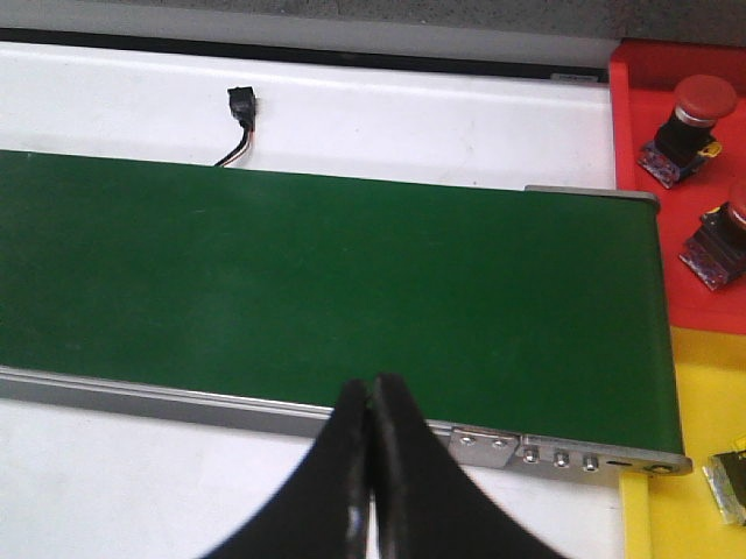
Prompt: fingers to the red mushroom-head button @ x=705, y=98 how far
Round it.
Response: 0.37 meters, roughly.

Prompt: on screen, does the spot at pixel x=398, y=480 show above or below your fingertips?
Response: The spot at pixel x=398, y=480 appears below the fingertips in the image.

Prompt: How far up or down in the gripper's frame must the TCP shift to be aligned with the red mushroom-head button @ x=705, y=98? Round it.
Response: The gripper should go 0.04 meters up.

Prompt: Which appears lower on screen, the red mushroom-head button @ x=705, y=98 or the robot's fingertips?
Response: In the shot, the robot's fingertips appear lower than the red mushroom-head button @ x=705, y=98.

